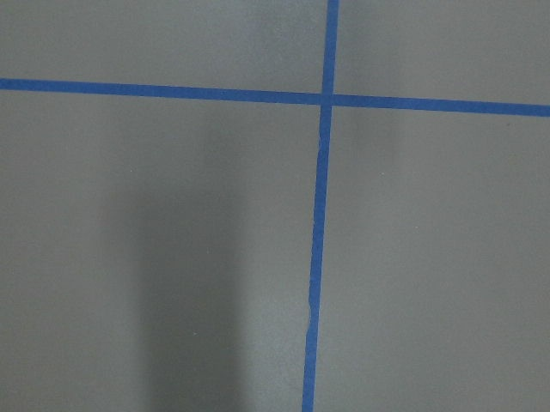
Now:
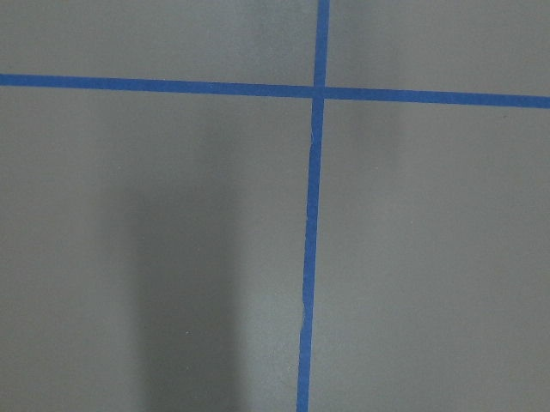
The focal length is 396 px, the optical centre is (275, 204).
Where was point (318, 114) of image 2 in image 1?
[326, 121]
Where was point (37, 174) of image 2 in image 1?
[50, 177]
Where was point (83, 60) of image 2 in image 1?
[97, 66]
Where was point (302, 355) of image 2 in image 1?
[308, 357]
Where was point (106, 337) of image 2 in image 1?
[116, 337]
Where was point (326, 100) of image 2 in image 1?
[333, 107]
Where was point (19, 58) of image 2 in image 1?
[34, 64]
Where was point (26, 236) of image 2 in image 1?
[38, 237]
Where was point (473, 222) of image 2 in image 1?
[476, 228]
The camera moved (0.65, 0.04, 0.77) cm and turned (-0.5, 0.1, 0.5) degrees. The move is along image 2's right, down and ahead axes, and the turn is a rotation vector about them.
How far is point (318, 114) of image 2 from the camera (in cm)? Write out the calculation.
Same point in image 1: (326, 121)
Lens distortion: small
With the camera's turn undone = (326, 121) rotated by (0.5, -0.1, -0.5) degrees = (325, 117)
Shift in x = 325 - 318 = 7 px, too small to triangulate
Depth ≈ 34.8 cm
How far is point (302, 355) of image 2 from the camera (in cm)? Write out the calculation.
Same point in image 1: (308, 357)
Lens distortion: small
With the camera's turn undone = (308, 357) rotated by (0.5, -0.1, -0.5) degrees = (309, 353)
Shift in x = 309 - 302 = 7 px, too small to triangulate
Depth ≈ 35.5 cm
